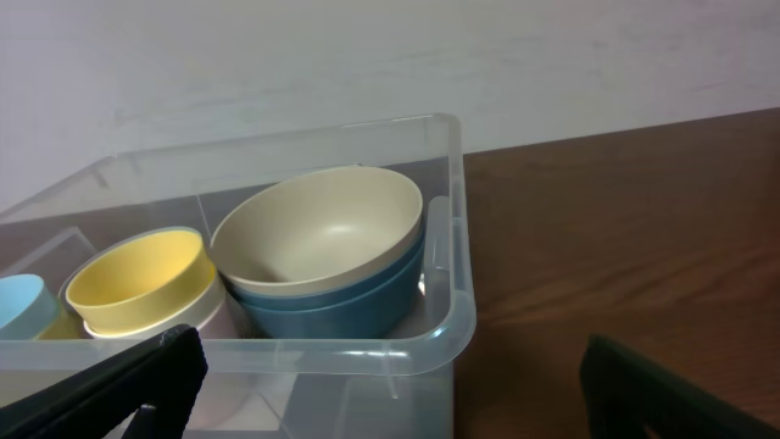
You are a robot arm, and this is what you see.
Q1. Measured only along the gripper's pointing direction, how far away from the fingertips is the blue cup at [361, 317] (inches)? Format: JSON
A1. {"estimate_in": 5.5}

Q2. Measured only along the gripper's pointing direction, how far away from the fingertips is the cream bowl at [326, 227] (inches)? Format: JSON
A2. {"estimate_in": 10.7}

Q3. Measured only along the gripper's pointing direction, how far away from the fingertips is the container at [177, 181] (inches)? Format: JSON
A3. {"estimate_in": 13.3}

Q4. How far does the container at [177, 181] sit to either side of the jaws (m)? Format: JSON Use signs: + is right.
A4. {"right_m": -0.232}

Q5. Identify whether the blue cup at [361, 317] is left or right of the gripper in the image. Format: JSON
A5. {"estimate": "left"}

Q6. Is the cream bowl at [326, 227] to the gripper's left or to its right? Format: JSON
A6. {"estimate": "left"}

